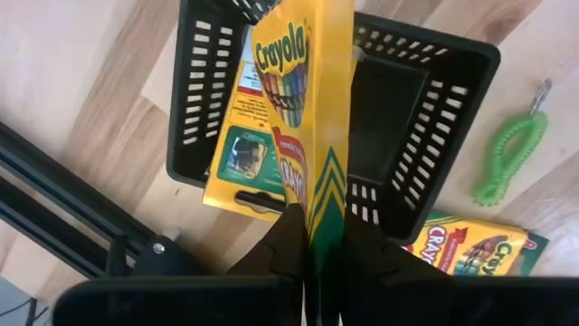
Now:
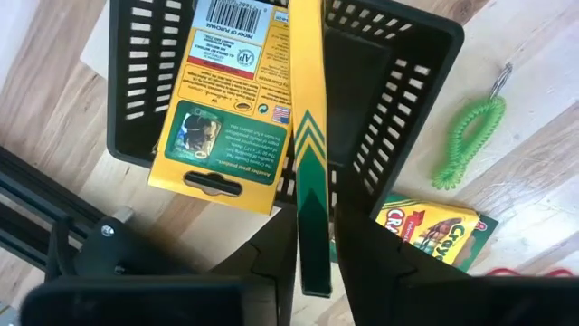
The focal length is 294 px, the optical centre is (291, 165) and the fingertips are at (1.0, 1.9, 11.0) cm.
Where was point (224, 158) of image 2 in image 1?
[271, 177]
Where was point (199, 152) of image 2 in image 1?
[248, 173]
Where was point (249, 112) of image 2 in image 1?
[293, 134]
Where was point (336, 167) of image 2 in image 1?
[374, 185]
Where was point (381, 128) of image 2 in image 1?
[419, 146]
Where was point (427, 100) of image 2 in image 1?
[466, 118]
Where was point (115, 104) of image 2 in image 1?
[175, 130]
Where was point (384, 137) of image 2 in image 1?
[424, 155]
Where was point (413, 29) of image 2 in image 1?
[449, 53]
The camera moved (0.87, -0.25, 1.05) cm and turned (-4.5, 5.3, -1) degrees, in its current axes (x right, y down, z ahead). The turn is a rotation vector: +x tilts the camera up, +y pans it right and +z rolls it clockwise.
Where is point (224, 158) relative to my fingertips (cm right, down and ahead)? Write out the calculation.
Match in image 1: (271, 177)
Lens distortion: small
Without the rotation = (271, 177) rotated by (4.5, -5.3, 1) degrees = (243, 153)
Shift in x = 243 - 224 = 19 px
Pixels from centre = 243 - 291 = -48 px
Depth = (focal length * move right - pixels from centre * move ahead) / shift = (294 * 0.87 - (-48) * 1.05) / 19 = (255.78 - (-50.4)) / 19 = 306.18 / 19 = 16.1 cm
Right of the camera = (x - centre x) * depth / focal length = (224 - 291) * 16.1 / 294 = -3.7 cm
Down from the camera = (y - centre y) * depth / focal length = (158 - 165) * 16.1 / 294 = -0.4 cm
Offset = (right, down, depth) - fingertips = (-3.7, -0.4, 16.1) - (1.0, 1.9, 11.0) = (-4.7, -2.3, 5.1) cm
Between the fingers? no
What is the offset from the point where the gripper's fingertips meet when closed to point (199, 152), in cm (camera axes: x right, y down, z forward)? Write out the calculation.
Match in image 1: (248, 173)
Lens distortion: small
Without the rotation = (248, 173) rotated by (4.5, -5.3, 1) degrees = (220, 149)
Shift in x = 220 - 199 = 21 px
Pixels from centre = 220 - 291 = -71 px
Depth = (focal length * move right - pixels from centre * move ahead) / shift = (294 * 0.87 - (-71) * 1.05) / 21 = (255.78 - (-74.55)) / 21 = 330.33 / 21 = 15.7 cm
Right of the camera = (x - centre x) * depth / focal length = (199 - 291) * 15.7 / 294 = -4.9 cm
Down from the camera = (y - centre y) * depth / focal length = (152 - 165) * 15.7 / 294 = -0.7 cm
Offset = (right, down, depth) - fingertips = (-4.9, -0.7, 15.7) - (1.0, 1.9, 11.0) = (-5.9, -2.6, 4.7) cm
Between the fingers? no
